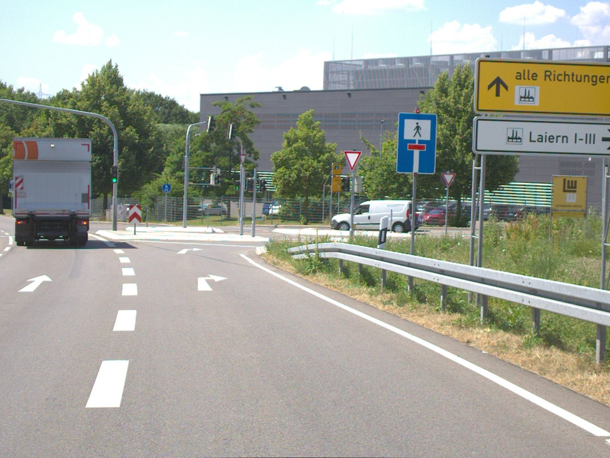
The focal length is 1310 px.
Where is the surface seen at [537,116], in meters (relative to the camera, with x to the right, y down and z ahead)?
(3.18, -1.53, 17.89)

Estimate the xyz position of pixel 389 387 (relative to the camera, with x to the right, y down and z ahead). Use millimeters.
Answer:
(711, 1330, 11034)

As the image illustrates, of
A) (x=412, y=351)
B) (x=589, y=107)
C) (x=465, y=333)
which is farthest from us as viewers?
(x=589, y=107)

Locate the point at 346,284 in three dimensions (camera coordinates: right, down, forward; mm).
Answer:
(768, 1020, 24151)

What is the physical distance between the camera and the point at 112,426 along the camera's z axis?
894 cm

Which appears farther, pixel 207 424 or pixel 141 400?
pixel 141 400

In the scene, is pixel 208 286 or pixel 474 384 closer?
pixel 474 384

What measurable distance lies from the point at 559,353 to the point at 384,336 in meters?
2.52

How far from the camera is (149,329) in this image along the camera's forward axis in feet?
51.7

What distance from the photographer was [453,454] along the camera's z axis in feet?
26.2

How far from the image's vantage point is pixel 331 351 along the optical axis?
13.6m

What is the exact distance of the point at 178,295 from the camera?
852 inches

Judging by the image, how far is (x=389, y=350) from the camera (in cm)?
1376

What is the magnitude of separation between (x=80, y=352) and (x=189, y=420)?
4.42m

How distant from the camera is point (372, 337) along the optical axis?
1505 cm

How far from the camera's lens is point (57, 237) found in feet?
149

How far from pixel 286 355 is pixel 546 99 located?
21.6 feet

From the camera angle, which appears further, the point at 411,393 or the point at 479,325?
the point at 479,325

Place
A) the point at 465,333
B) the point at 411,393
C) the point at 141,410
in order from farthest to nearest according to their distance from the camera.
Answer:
the point at 465,333, the point at 411,393, the point at 141,410

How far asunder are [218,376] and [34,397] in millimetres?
1874

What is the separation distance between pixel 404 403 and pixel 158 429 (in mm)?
2172

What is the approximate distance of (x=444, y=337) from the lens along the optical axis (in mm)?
15084

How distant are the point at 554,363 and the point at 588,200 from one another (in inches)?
1367
